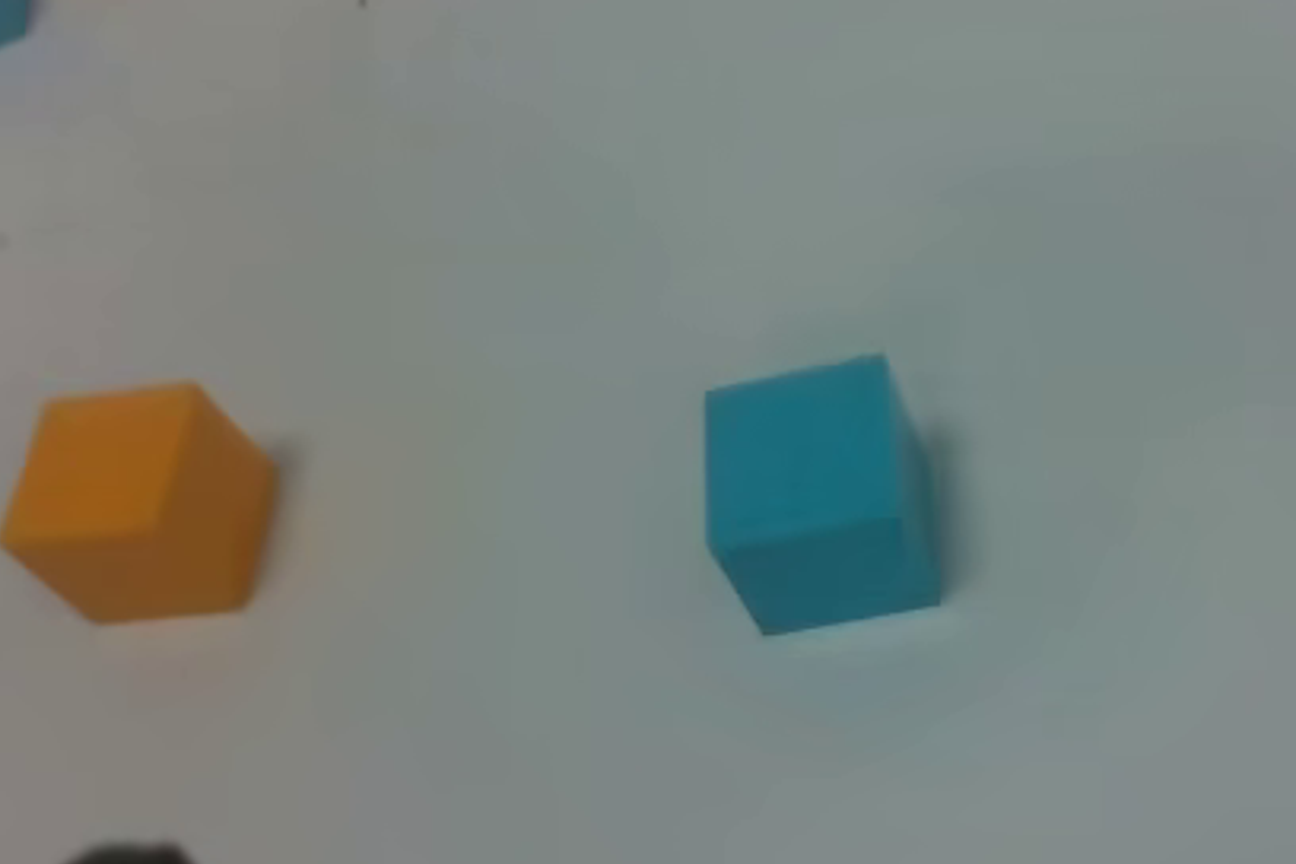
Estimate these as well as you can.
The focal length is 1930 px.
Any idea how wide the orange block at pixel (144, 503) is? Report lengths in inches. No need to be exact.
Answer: Just about 2 in.
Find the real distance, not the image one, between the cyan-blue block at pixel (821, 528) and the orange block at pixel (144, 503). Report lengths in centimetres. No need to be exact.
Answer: I'd say 15 cm.
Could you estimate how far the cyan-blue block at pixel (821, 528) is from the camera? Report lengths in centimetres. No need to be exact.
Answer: 36 cm from the camera.
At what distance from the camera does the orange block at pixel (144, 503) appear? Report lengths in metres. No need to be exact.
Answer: Maybe 0.42 m.
